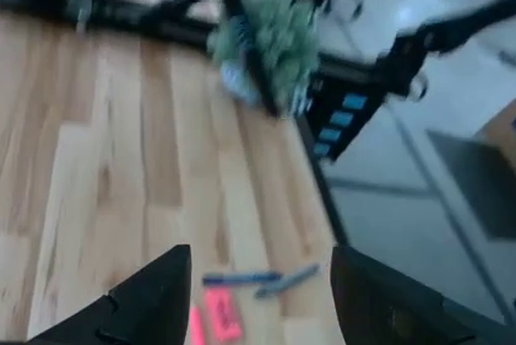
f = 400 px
Prompt: What lateral and vertical jog brings the TCP onto the line toward the pink pencil located at column 197, row 333? Tell me briefly.
Response: I'd say 4.1 centimetres left and 17.8 centimetres down.

Prompt: how far away is the pink pencil located at column 197, row 333 from the camera in this shot
Tell me briefly.
Response: About 35.1 centimetres.

